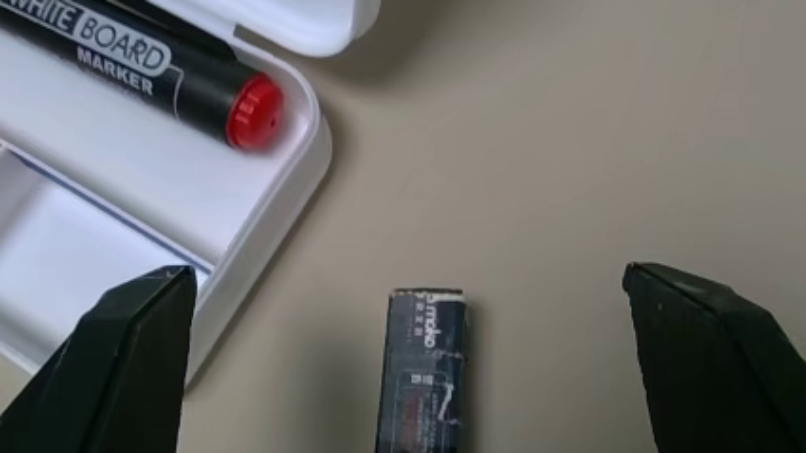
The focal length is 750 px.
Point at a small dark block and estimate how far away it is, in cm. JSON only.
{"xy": [420, 398], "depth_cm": 14.4}
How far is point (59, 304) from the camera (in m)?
0.166
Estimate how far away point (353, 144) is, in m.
0.177
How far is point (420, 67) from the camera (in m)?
0.182
